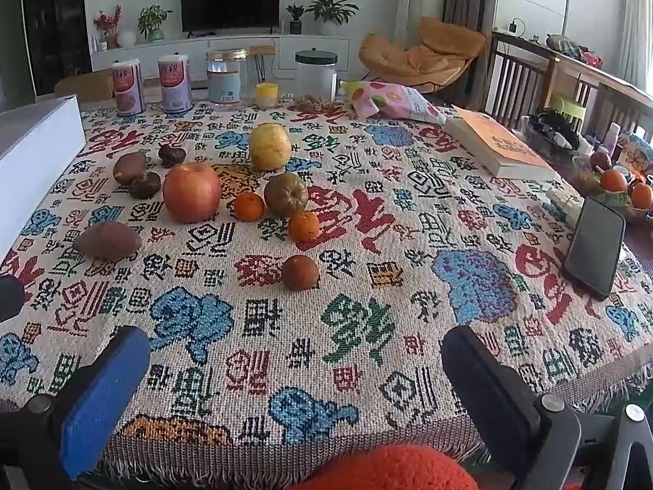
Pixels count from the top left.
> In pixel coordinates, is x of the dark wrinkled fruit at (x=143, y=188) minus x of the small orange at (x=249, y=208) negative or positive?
negative
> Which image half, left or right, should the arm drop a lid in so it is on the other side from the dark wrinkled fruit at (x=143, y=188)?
right
